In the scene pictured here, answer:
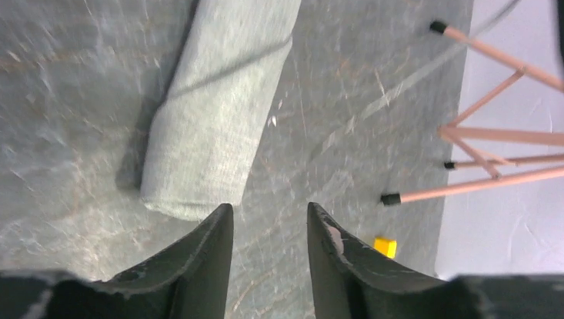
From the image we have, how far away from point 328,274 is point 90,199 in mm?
180

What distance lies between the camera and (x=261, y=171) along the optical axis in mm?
317

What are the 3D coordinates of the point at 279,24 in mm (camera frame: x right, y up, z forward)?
(-2, 112, 278)

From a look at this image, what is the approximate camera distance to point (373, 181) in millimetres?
491

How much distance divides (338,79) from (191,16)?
0.653ft

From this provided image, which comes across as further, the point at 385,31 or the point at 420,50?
the point at 420,50

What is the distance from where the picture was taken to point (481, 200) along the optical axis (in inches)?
29.37

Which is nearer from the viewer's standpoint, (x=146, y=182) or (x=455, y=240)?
(x=146, y=182)

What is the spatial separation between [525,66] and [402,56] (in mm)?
177

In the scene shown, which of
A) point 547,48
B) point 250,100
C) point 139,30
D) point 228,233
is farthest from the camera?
point 547,48

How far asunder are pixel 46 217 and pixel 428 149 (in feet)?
2.040

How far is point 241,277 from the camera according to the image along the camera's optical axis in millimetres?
316

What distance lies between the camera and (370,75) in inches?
17.35

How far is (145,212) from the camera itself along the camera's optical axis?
23.6 cm

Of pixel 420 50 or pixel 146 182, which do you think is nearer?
pixel 146 182

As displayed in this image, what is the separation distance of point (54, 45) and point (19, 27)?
1.7cm

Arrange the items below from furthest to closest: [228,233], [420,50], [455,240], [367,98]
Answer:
[455,240], [420,50], [367,98], [228,233]

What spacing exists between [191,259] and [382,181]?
463 millimetres

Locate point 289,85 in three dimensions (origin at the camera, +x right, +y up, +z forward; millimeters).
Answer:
(7, 72, 329)

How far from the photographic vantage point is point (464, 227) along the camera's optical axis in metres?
0.770

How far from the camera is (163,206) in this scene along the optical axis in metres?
0.212

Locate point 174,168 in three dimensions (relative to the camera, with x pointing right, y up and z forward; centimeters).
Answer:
(-7.0, -0.6, 21.5)

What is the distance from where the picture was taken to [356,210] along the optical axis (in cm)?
46.6
